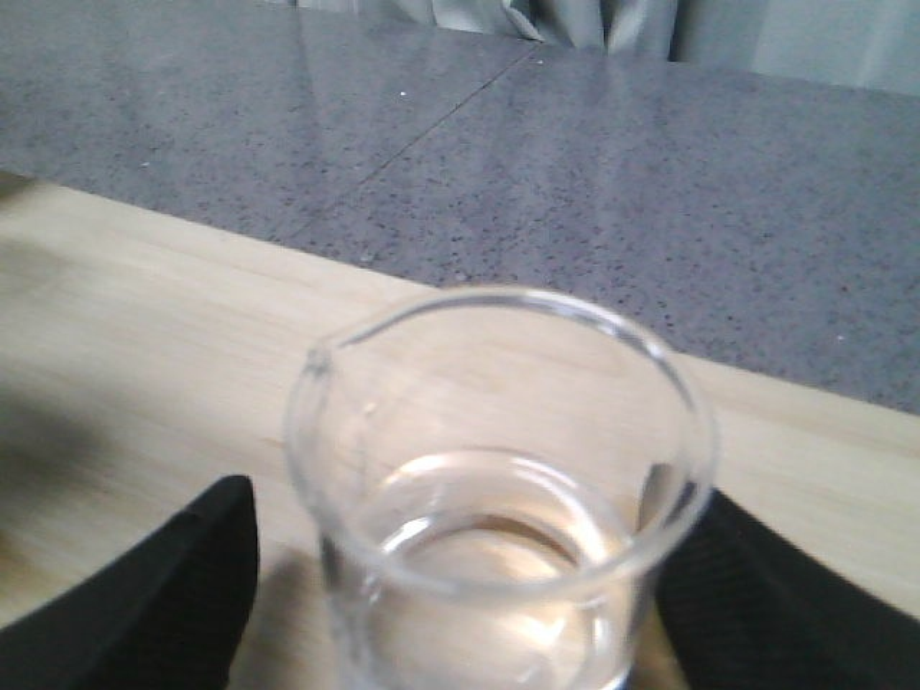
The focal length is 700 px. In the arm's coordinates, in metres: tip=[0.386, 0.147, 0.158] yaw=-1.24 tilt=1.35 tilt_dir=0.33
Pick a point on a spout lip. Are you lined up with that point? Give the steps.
Spout lip: pixel (650, 546)
Going straight down, the gripper lands at: (469, 520)
Gap right in the picture ≈ 0.028 m
Gap up in the picture ≈ -0.008 m
Picture right, in the arm's axes = (cos(yaw), sin(yaw)) = (cos(-1.24), sin(-1.24)) = (0.325, -0.946)
Picture up, in the arm's axes = (-sin(yaw), cos(yaw)) = (0.946, 0.325)
Move = gap right × picture right + gap up × picture up = 0.028 × (0.325, -0.946) + (-0.008) × (0.946, 0.325) = (0.002, -0.029) m
Goal = tip + move = (0.386, 0.147) + (0.002, -0.029) = (0.388, 0.118) m
Length of the move = √(0.002² + (-0.029)²) = 0.029 m
Lined up (within 0.02 m)? 0.029 ≥ 0.02, so no
